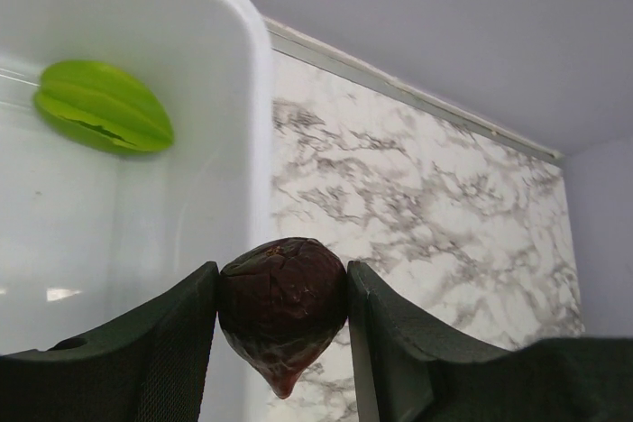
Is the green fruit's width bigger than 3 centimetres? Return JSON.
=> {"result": true}
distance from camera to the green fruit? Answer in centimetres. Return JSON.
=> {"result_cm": 27.8}
